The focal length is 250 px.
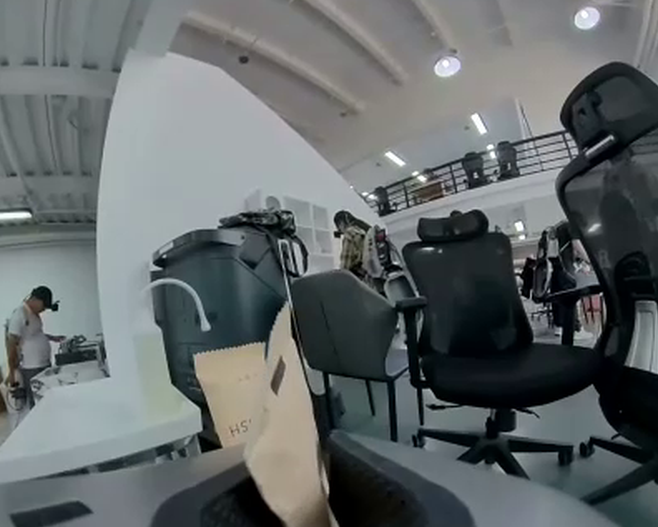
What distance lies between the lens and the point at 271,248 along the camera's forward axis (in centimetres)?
105.2

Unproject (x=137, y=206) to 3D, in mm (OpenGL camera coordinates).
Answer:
(-962, 322, -1100)

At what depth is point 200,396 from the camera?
0.823m

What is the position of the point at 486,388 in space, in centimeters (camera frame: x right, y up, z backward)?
(37.5, -27.8, -49.1)

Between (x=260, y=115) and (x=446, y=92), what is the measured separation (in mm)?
4623

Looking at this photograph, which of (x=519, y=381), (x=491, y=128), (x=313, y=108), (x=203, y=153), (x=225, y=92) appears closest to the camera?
(x=519, y=381)

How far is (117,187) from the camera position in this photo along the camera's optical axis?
102.6 cm

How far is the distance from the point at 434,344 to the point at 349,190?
317.9 cm

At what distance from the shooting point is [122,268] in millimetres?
985

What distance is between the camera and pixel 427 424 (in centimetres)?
106.8

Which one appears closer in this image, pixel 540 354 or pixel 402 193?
pixel 540 354

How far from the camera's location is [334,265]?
3.000 meters

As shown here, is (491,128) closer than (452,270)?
No

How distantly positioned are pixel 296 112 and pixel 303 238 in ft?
16.365

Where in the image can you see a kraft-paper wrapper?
(286, 429)

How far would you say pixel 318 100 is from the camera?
5.868 metres

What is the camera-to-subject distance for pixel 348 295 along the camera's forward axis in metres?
0.827

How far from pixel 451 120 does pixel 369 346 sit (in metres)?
6.202
